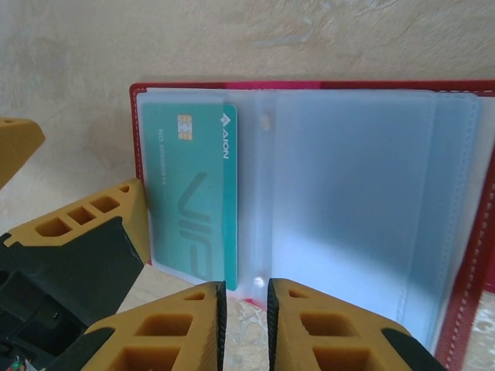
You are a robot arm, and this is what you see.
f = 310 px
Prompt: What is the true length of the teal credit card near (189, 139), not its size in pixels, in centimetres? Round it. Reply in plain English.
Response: Physically, the teal credit card near (189, 139) is about 9 centimetres in length.

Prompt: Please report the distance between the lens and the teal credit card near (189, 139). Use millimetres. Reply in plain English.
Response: The teal credit card near (189, 139) appears at a camera distance of 136 millimetres.

